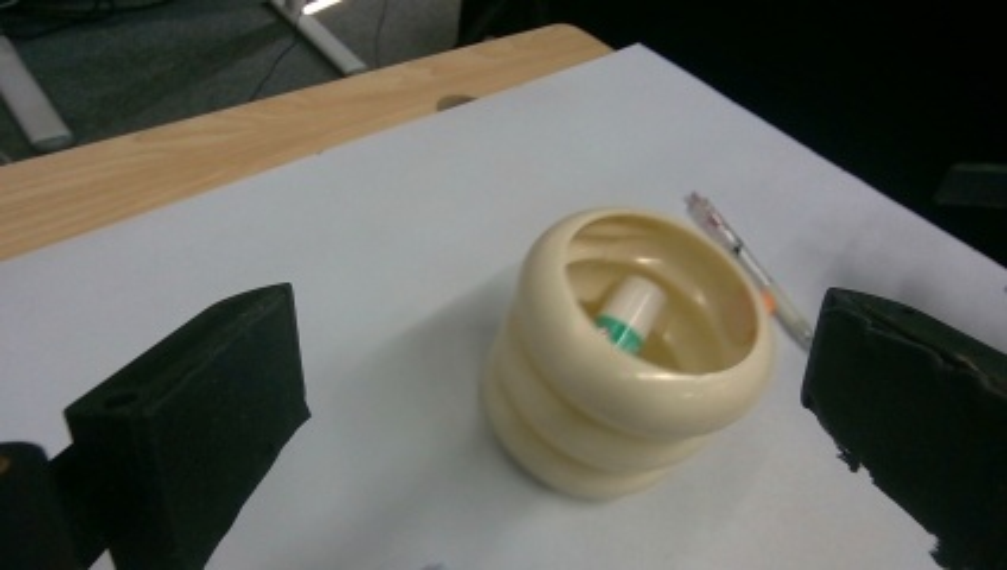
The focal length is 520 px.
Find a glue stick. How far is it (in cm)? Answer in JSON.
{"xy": [630, 309], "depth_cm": 24.4}
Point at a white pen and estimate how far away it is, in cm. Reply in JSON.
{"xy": [784, 312], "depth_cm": 33.8}
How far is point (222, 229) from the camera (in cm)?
29.0
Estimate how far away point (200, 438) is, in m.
0.064
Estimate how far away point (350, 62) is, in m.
1.542
